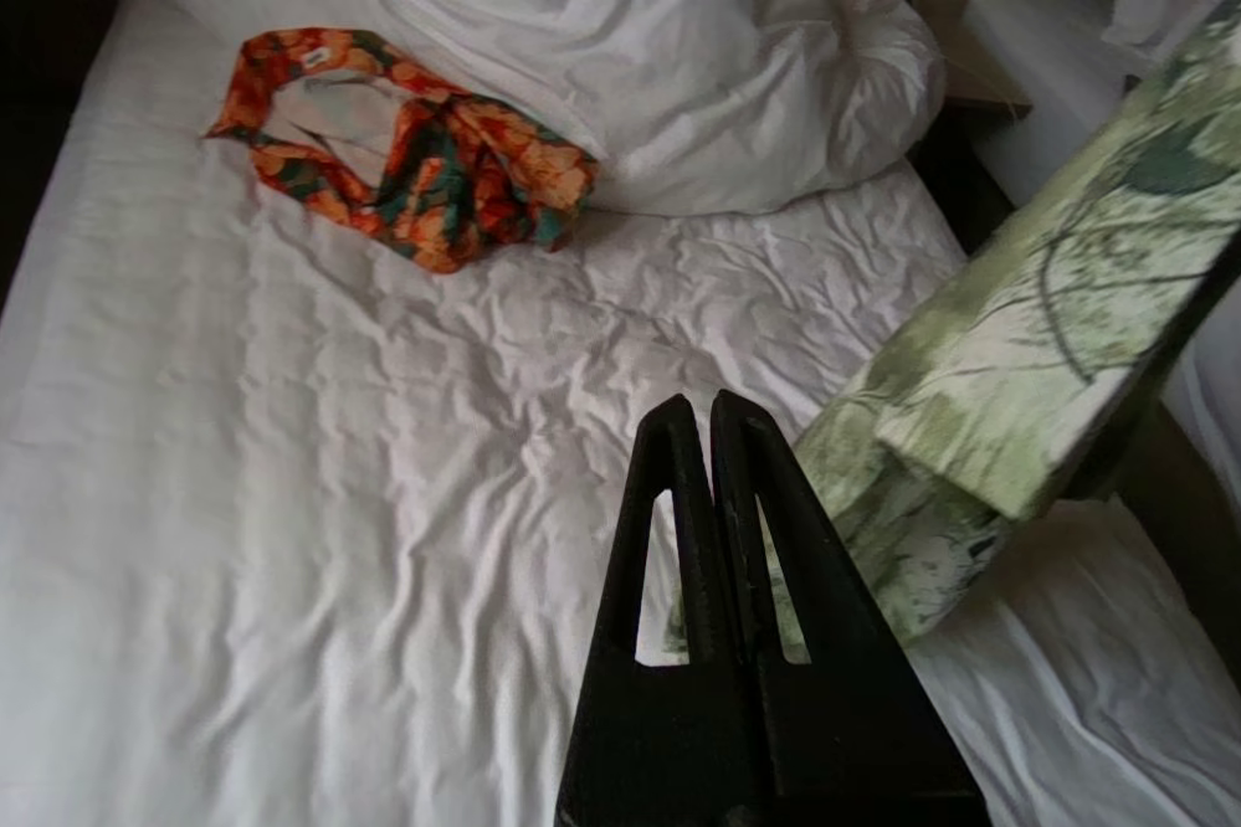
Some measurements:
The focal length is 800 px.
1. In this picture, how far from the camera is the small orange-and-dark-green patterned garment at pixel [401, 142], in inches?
about 33.8 inches
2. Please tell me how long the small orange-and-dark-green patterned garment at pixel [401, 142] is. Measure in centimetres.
about 45.4 centimetres
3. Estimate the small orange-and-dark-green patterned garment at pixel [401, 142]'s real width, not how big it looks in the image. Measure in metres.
about 0.202 metres
